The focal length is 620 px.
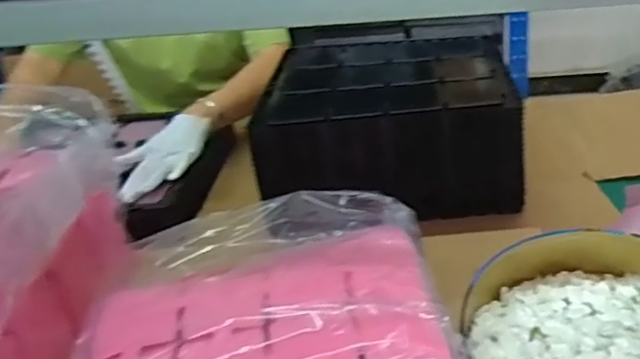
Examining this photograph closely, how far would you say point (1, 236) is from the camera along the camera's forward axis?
638mm

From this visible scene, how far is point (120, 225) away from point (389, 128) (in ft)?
1.245

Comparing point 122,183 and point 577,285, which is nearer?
point 577,285

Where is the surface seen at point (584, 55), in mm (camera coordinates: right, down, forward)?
(1213, -564, 2610)

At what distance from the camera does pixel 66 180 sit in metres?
0.738

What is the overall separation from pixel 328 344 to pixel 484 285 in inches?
7.64

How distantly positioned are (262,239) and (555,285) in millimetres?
349

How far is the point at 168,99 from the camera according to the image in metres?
1.285

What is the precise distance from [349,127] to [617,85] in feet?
6.897

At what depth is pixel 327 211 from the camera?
0.781 meters

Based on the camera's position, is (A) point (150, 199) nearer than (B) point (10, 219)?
No

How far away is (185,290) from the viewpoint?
0.690m

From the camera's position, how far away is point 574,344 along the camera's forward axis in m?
0.628

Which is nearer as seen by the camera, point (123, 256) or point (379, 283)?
point (379, 283)

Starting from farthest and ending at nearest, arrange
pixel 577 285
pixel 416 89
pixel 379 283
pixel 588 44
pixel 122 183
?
pixel 588 44 → pixel 122 183 → pixel 416 89 → pixel 577 285 → pixel 379 283

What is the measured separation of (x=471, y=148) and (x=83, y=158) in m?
0.476

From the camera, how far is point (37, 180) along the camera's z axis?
0.699 meters

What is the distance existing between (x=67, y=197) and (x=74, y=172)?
0.107 feet

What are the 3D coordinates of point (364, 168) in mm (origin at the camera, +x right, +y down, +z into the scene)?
(66, -17, 853)

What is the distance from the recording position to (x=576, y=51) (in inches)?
103.46

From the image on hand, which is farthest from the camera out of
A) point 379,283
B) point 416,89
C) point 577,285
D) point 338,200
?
point 416,89

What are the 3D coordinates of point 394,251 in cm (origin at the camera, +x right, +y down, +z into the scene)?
(8.3, 7.5, 66.3)

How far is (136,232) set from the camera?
2.986 feet
